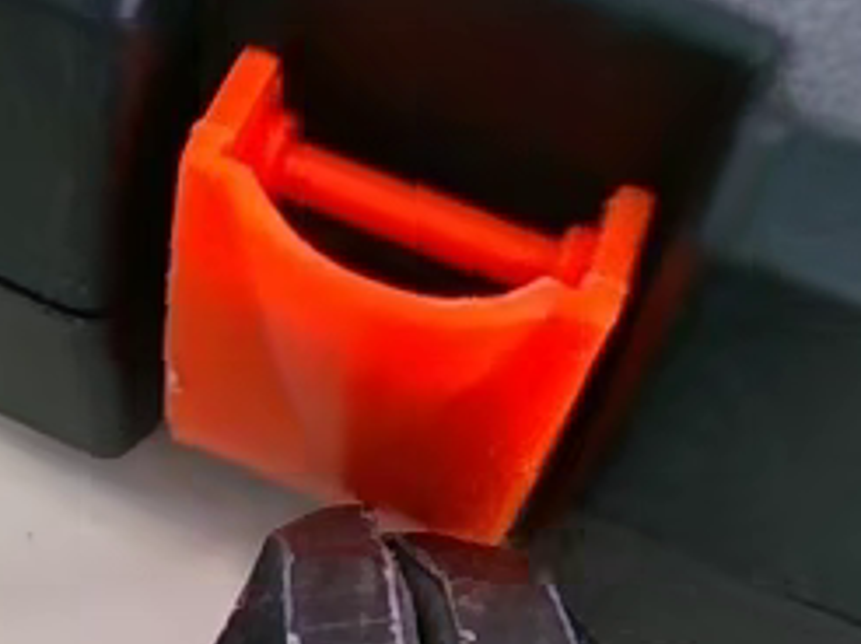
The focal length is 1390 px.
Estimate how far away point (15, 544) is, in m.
0.12
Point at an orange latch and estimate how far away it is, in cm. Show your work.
Location: (390, 334)
Edges: (174, 232), (585, 381)
Size in the image = sqrt((585 - 174)**2 + (381 - 232)**2) = 437 px
True size ~ 2.6 cm
Distance from the camera = focal length * true size / size in the image = 1390 * 2.6 / 437 = 8.3 cm
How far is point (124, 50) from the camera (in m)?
0.08
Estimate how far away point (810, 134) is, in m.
0.07
